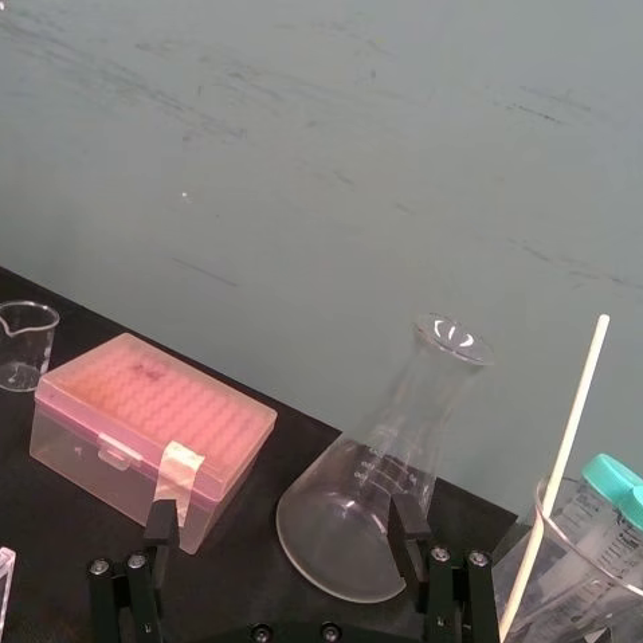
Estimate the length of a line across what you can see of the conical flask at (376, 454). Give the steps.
Real span ≈ 15.7 cm
Opposite edges: (323, 589), (431, 315)
Apparent span = √((431 - 323)² + (589 - 315)²) = 295 px
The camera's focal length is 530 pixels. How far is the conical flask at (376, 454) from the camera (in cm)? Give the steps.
Distance from the camera = focal length × real span / apparent span = 530 × 15.7 / 295 = 28.2 cm
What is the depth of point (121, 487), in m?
0.275
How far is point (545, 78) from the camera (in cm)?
51.5
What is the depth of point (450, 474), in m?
0.683
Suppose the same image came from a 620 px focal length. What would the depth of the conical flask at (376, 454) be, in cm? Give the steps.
Distance from the camera = focal length × real span / apparent span = 620 × 15.7 / 295 = 33.0 cm
